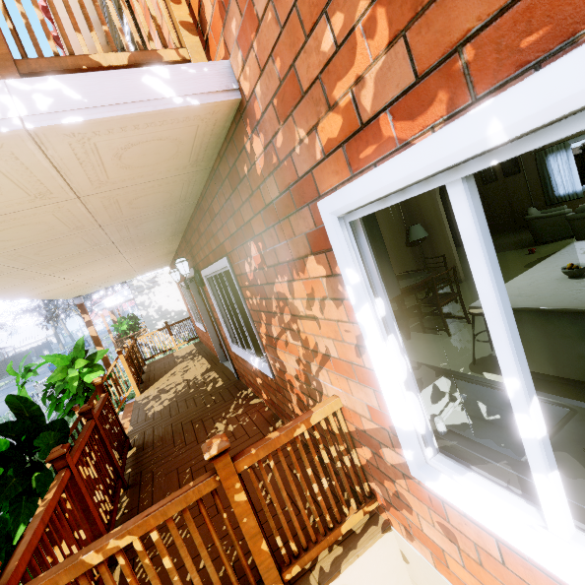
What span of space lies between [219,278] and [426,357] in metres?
3.17

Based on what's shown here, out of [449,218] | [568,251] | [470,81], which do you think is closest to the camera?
[470,81]

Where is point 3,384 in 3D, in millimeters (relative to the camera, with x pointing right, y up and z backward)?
(-28908, -9152, -31828)

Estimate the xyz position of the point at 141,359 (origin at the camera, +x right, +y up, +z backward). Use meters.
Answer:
(-4.82, -2.13, -10.10)

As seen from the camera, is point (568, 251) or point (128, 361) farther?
point (128, 361)

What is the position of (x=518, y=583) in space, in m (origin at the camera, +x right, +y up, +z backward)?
(0.87, -1.11, -1.23)

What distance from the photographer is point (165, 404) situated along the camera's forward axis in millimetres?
6057

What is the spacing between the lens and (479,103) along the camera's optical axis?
71cm

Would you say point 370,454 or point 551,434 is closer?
point 551,434

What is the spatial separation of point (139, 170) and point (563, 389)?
12.6 feet

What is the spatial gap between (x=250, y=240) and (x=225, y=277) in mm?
1478

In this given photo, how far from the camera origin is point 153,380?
8142 mm

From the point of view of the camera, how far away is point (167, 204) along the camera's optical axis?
321 cm

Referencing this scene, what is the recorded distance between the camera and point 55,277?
5005 millimetres

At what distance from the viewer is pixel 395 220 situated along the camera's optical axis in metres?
7.17

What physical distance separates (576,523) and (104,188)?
2972 mm

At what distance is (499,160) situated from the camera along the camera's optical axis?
72 centimetres

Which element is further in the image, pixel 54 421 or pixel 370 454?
pixel 54 421

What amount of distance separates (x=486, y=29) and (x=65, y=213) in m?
2.80

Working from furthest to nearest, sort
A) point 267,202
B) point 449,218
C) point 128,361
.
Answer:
point 449,218, point 128,361, point 267,202

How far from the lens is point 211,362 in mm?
7780

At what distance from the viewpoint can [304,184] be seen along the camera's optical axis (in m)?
1.48

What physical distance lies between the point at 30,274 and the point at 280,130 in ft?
14.1
